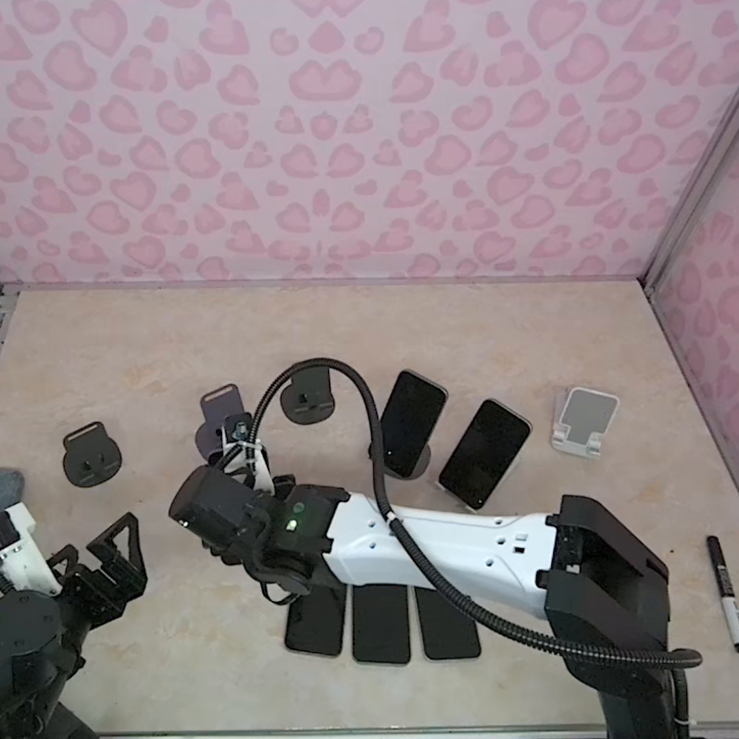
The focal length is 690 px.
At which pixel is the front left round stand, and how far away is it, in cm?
(90, 458), 96.1 cm
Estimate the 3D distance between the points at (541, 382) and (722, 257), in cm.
34.7
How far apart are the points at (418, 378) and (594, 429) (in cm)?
29.0
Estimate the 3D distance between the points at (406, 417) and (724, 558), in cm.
45.3
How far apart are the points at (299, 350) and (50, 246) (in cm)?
46.6
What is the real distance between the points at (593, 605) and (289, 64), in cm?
78.2
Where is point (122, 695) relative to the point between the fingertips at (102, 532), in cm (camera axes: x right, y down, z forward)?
0.3, 21.2, 7.8
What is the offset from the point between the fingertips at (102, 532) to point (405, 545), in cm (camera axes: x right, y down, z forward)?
28.6, -4.4, -19.6
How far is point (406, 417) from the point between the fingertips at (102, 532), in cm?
41.7
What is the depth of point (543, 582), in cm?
47.3
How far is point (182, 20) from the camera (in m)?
0.914
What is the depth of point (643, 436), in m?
1.034
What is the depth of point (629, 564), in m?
0.498
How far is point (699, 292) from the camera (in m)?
1.157
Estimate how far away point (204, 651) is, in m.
0.839
